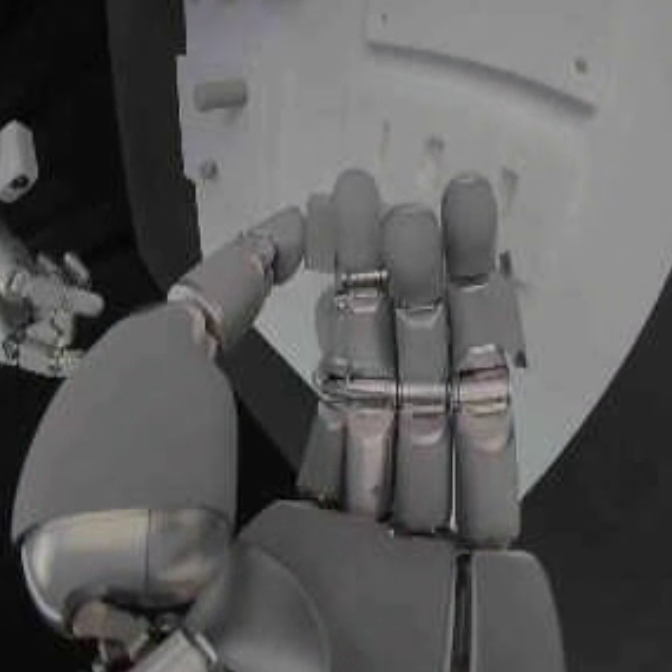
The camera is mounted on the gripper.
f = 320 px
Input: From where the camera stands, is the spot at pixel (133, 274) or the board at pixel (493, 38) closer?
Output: board at pixel (493, 38)
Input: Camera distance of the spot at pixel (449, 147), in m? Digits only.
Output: 0.140
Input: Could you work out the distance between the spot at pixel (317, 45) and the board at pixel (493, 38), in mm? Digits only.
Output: 107
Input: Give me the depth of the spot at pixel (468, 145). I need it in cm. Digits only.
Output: 13.5
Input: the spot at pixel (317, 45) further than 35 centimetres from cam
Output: No
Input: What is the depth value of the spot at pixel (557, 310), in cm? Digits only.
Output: 14.0
